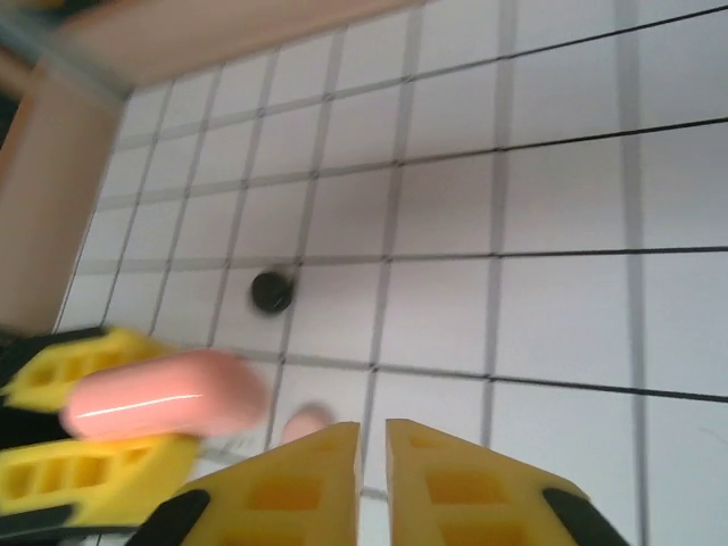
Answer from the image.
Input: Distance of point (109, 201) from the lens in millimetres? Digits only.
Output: 665
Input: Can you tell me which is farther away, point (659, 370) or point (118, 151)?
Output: point (118, 151)
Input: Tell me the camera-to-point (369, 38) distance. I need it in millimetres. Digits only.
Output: 519
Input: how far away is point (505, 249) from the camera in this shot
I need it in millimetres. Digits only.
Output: 372
